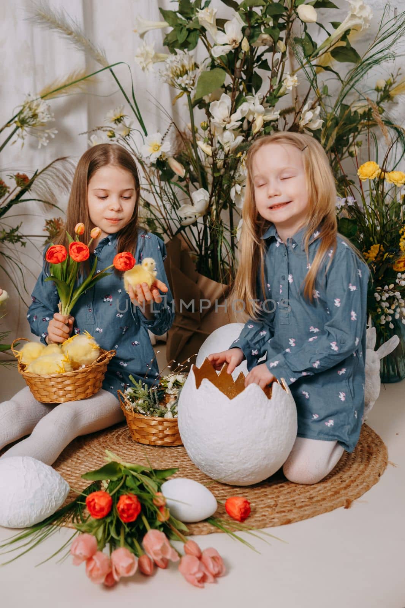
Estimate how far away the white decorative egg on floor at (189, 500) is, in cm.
117.0
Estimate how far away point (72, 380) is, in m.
1.52
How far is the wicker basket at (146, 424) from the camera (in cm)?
155.8
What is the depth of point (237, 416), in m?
1.26
